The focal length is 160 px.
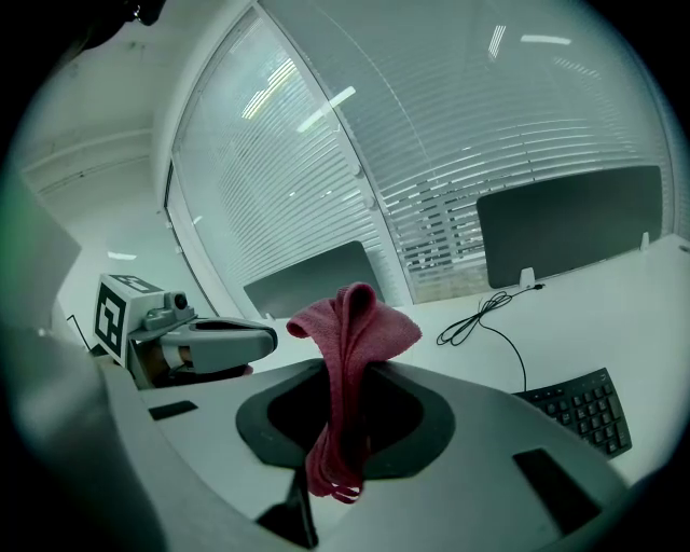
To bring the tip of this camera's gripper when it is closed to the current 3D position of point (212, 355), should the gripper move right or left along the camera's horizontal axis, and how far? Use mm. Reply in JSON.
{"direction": "left", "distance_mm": 104}

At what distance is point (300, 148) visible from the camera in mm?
435

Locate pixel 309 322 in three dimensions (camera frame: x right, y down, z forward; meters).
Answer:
(-0.026, 0.031, 0.105)

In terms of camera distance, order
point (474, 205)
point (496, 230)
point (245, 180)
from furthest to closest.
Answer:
point (245, 180)
point (474, 205)
point (496, 230)

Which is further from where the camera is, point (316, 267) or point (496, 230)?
point (316, 267)

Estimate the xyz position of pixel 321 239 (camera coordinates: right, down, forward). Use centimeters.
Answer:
(-9.4, -13.2, 56.3)

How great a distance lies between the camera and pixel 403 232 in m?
0.435

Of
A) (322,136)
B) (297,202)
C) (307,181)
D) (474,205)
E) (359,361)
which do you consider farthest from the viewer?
(297,202)

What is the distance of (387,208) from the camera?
0.424 m

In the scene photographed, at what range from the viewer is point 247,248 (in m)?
0.761

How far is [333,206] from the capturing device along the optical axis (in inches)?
19.31

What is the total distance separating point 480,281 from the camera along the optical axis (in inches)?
14.91

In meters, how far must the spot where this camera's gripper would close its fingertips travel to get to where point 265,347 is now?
0.078

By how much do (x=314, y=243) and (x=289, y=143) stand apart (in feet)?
1.184

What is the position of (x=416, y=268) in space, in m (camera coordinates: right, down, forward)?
(0.202, -0.024, 0.458)

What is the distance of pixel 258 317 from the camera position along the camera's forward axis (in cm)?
100.5

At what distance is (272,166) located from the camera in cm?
50.4

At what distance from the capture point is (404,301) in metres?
0.503

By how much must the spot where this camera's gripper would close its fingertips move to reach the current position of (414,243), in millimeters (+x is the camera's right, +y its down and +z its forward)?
(193, -149, 328)

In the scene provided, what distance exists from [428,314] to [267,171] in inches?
29.18

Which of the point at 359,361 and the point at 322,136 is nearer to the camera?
the point at 359,361

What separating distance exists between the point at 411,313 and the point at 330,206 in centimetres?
41.6

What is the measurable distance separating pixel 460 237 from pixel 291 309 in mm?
721

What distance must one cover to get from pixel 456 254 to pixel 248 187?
0.826 metres

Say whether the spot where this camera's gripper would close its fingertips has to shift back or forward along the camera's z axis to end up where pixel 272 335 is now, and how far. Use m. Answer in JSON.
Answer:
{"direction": "forward", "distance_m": 0.039}

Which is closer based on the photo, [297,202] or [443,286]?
[443,286]

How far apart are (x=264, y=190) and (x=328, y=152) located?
317 mm
